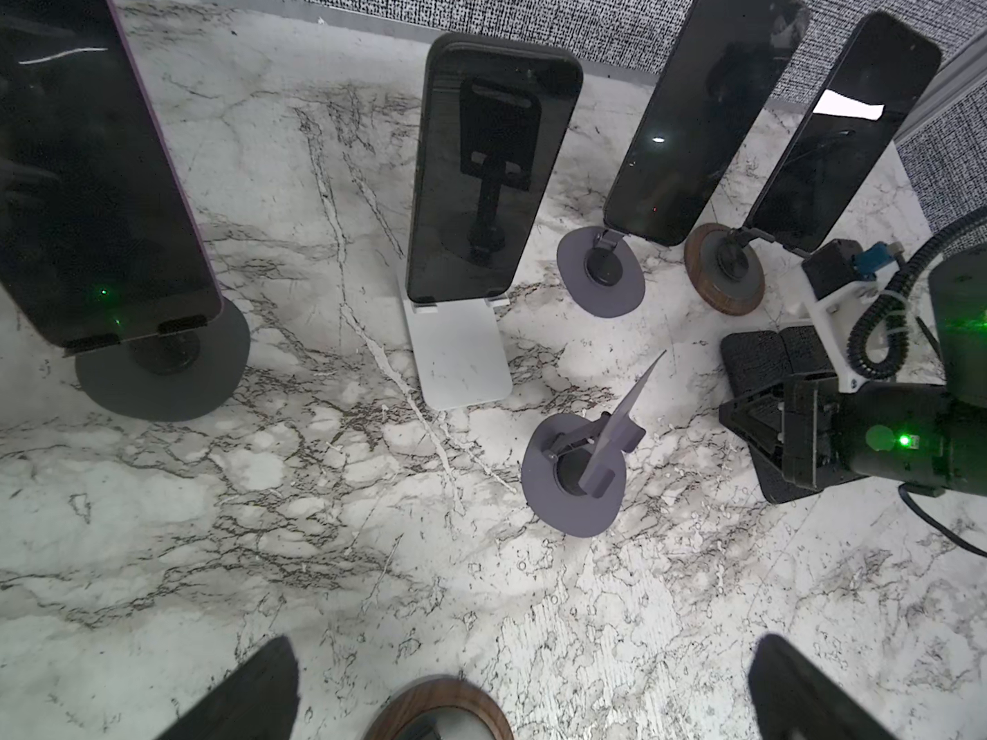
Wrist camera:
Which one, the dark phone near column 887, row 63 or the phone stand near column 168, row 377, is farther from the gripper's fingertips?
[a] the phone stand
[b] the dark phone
[b] the dark phone

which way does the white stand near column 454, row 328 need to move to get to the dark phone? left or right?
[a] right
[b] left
[a] right

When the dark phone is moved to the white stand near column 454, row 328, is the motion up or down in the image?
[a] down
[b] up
[a] down

